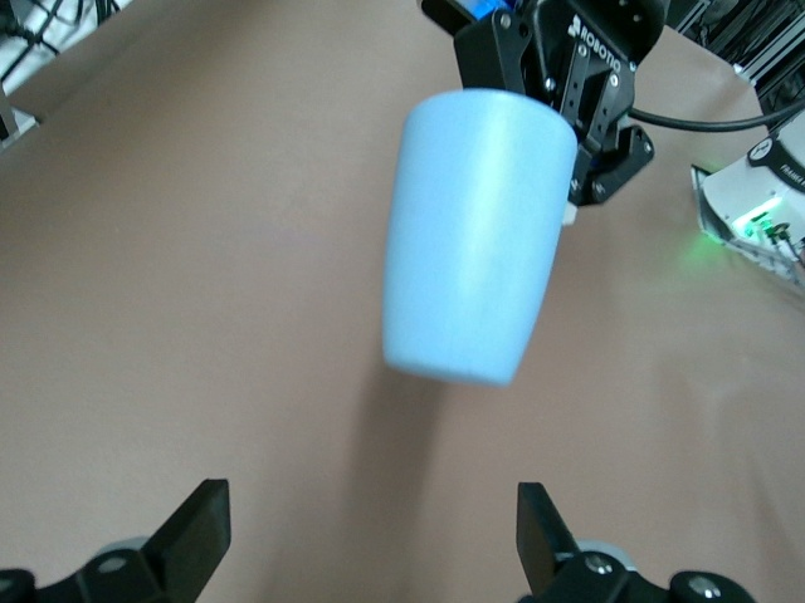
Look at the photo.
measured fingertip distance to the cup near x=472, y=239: 3.7 in
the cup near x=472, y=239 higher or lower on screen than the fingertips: higher
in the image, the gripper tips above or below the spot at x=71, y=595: above
